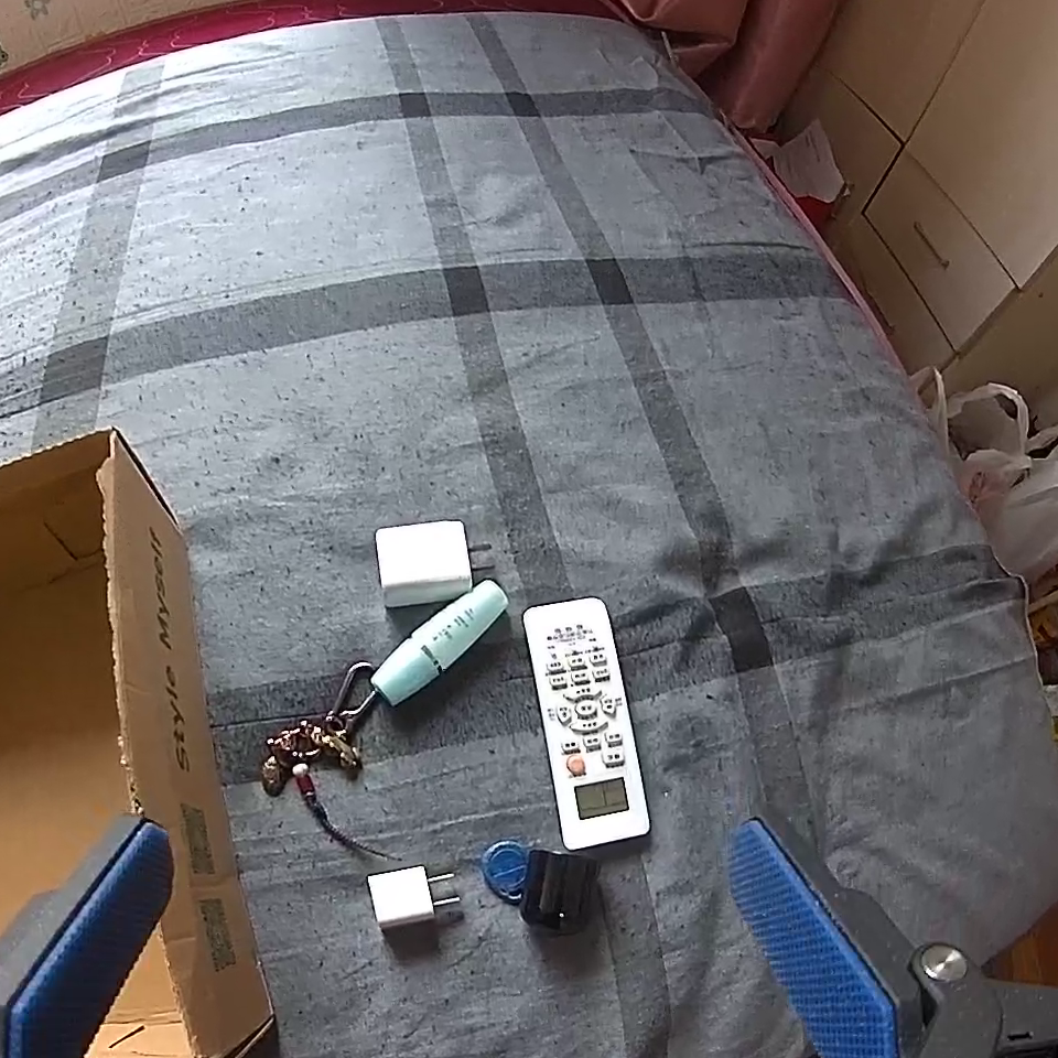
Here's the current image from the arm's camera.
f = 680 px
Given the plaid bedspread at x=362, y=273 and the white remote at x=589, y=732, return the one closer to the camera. The white remote
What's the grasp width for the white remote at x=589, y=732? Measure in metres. 0.046m
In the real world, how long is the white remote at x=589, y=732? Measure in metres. 0.134m
